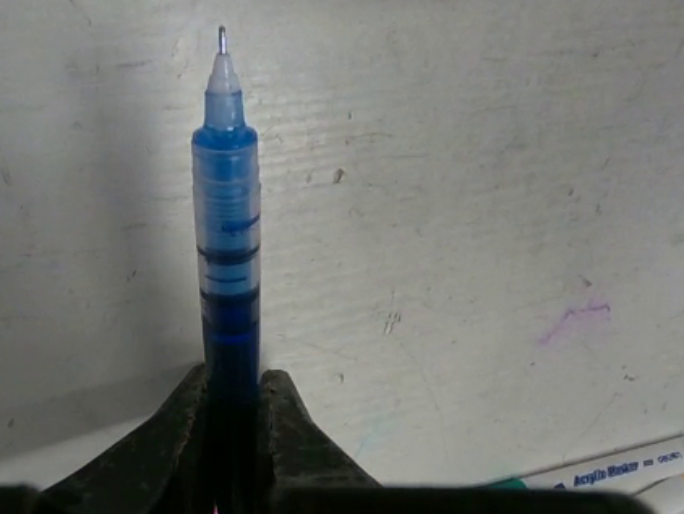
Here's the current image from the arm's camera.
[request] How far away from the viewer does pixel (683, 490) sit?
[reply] around 276mm
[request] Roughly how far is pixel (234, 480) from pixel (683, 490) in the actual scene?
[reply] around 231mm
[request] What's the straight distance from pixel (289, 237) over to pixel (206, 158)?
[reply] around 55mm
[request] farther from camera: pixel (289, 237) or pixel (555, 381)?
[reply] pixel (555, 381)
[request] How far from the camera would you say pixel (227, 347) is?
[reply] around 106mm
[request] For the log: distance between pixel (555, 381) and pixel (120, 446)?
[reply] around 158mm
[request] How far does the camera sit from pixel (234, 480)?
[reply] around 123mm
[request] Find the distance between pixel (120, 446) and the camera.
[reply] around 92mm
